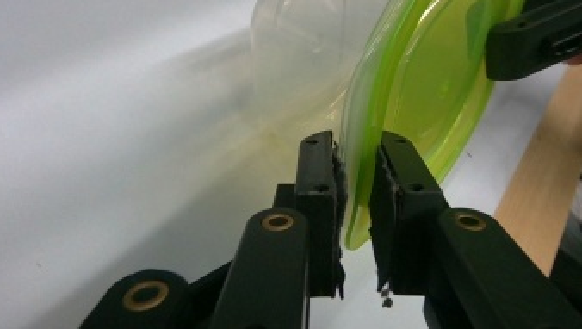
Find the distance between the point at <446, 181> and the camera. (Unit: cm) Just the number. 17.9
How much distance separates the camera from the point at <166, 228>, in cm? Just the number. 12.6
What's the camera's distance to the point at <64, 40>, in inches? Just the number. 5.7
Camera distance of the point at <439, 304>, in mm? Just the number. 72
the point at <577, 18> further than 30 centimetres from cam no
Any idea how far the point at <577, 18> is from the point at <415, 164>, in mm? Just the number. 97
